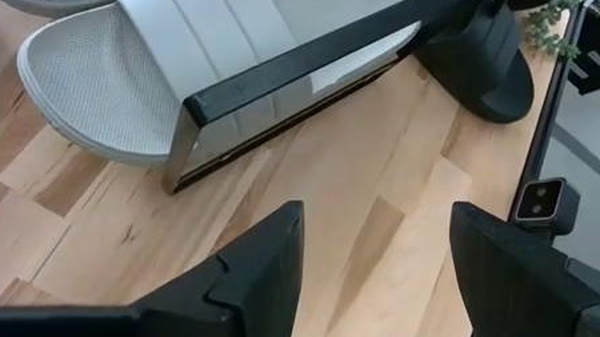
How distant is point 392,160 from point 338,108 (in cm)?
6.6

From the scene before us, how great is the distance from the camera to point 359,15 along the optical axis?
30.2 cm

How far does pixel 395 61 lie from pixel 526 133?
0.183 m

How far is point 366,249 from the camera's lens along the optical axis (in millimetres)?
351

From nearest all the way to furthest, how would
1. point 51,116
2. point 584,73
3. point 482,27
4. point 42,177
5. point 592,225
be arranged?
point 51,116, point 42,177, point 482,27, point 584,73, point 592,225

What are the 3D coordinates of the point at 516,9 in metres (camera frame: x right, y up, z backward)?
(0.241, 0.177, -0.449)

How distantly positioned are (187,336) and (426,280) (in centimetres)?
35.1

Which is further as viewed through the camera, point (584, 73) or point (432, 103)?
point (584, 73)

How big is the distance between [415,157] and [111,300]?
25.8 cm

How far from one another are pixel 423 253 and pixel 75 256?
0.259 meters

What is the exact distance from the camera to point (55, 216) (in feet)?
0.946

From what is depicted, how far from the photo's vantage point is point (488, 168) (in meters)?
0.408

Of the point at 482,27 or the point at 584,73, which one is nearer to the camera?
the point at 482,27

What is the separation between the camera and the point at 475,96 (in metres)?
0.397

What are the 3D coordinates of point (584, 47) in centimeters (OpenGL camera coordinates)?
(48.3, 20.5, -67.3)

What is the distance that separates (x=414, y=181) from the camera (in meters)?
0.377

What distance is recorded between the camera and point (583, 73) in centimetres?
71.4

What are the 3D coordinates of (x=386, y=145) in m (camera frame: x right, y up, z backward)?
(0.076, 0.020, -0.374)

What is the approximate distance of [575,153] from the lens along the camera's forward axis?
5.543ft

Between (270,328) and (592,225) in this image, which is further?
(592,225)

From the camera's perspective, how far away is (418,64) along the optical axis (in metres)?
0.405

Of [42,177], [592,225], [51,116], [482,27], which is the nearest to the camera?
[51,116]

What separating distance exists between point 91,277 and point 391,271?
0.216 meters
